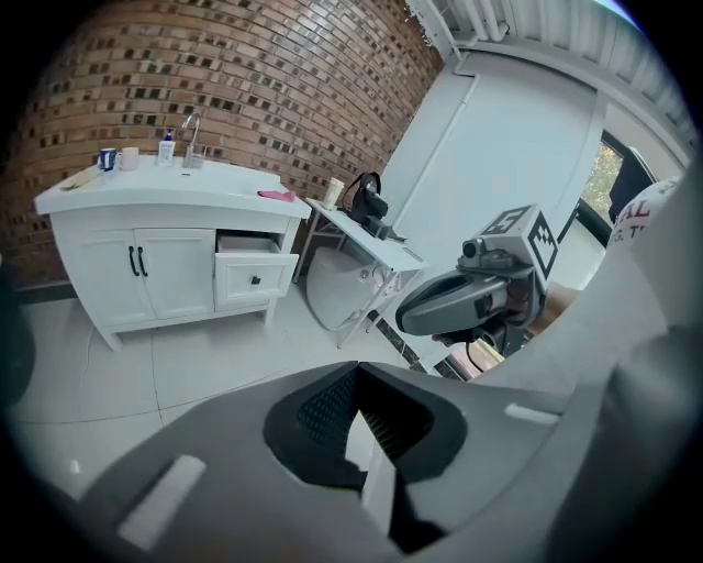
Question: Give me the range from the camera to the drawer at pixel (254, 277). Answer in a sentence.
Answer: It's 55.1 cm away.

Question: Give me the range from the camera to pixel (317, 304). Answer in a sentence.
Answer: It's 121.0 cm away.

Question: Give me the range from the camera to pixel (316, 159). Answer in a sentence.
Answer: It's 103.1 cm away.

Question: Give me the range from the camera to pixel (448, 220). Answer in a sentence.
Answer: It's 112.2 cm away.

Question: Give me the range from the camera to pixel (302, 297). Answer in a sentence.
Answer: It's 135.2 cm away.

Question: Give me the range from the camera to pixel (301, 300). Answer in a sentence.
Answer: It's 131.4 cm away.

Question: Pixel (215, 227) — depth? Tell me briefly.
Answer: 49.5 cm or so.

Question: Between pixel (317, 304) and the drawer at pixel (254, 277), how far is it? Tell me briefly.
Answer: roughly 69.1 cm

